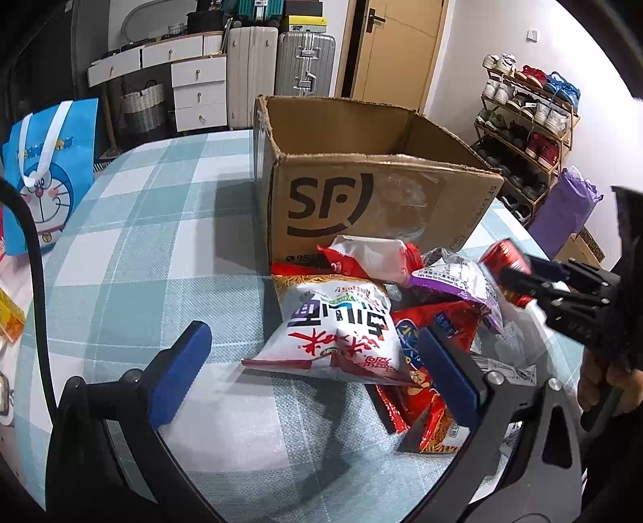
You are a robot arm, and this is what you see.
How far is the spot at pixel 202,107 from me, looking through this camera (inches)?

Approx. 53.7 in

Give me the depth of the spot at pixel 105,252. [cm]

Approx. 19.6 cm

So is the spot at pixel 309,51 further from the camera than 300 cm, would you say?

No

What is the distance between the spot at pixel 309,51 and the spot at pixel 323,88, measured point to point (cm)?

Approx. 31.0 cm

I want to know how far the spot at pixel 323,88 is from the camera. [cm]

Approx. 149.6 cm

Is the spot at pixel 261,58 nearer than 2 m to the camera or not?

Yes

